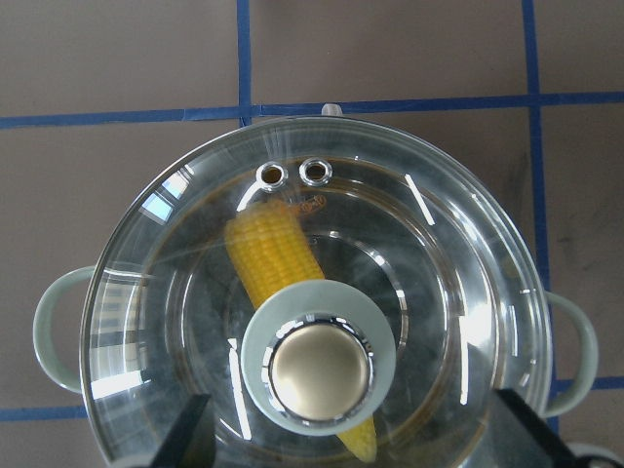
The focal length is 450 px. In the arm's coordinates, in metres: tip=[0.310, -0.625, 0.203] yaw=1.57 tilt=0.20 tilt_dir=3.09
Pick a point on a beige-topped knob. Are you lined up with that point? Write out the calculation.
Beige-topped knob: pixel (322, 370)
Going straight down, the gripper lands at: (347, 396)
Error right in the picture ≈ -0.009 m
Error up in the picture ≈ 0.010 m
Picture right, in the arm's axes = (cos(yaw), sin(yaw)) = (cos(1.57), sin(1.57)) = (0.001, 1.000)
Picture up, in the arm's axes = (-sin(yaw), cos(yaw)) = (-1.000, 0.001)
Move = error right · picture right + error up · picture up = -0.009 · (0.001, 1.000) + 0.010 · (-1.000, 0.001) = (-0.010, -0.009) m
Goal = tip + move = (0.310, -0.625) + (-0.010, -0.009) = (0.300, -0.634) m
Length of the move = √((-0.010)² + (-0.009)²) = 0.013 m
Lined up (within 0.02 m)? 0.013 < 0.02, so yes
